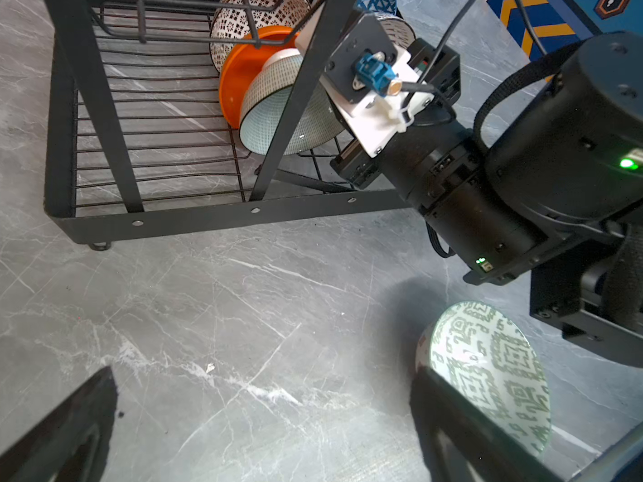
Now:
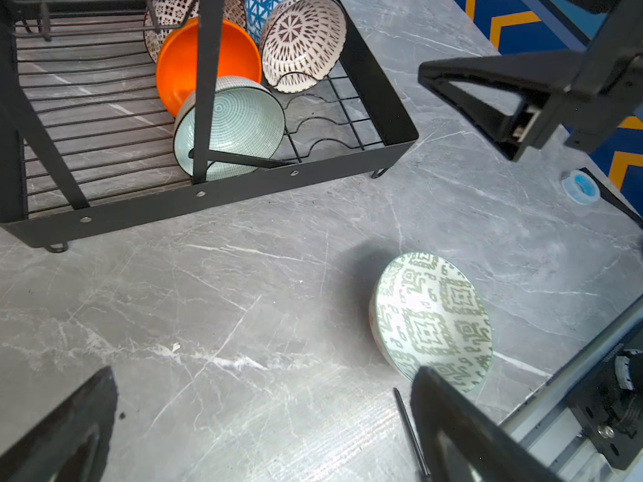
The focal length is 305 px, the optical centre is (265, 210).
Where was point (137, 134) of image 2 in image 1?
[188, 137]
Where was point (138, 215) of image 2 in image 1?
[188, 224]
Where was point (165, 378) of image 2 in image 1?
[197, 401]
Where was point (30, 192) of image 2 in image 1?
[79, 185]
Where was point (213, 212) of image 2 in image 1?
[258, 228]
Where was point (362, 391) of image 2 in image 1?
[399, 443]
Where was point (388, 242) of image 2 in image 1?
[435, 283]
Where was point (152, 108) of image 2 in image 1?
[205, 112]
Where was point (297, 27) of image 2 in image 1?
hidden
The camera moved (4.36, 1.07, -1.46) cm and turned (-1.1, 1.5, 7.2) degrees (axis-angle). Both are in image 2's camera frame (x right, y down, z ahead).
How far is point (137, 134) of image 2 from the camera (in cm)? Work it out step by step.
Same point in image 1: (188, 137)
Lens distortion: small
Without the rotation = (188, 137) rotated by (1.1, -1.5, -7.2) degrees = (170, 141)
Disparity in x = 170 - 137 = 33 px
Pixels from centre = 170 - 265 = -95 px
Depth = (focal length × move right - pixels from centre × move ahead) / disparity = (305 × 4.36 - (-95) × (-1.46)) / 33 = (1329.8 - 138.7) / 33 = 1191.1 / 33 = 36.1 cm
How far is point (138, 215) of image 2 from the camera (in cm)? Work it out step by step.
Same point in image 1: (188, 224)
Lens distortion: small
Without the rotation = (188, 224) rotated by (1.1, -1.5, -7.2) degrees = (182, 228)
Disparity in x = 182 - 138 = 44 px
Pixels from centre = 182 - 265 = -83 px
Depth = (focal length × move right - pixels from centre × move ahead) / disparity = (305 × 4.36 - (-83) × (-1.46)) / 44 = (1329.8 - 121.18) / 44 = 1208.62 / 44 = 27.5 cm
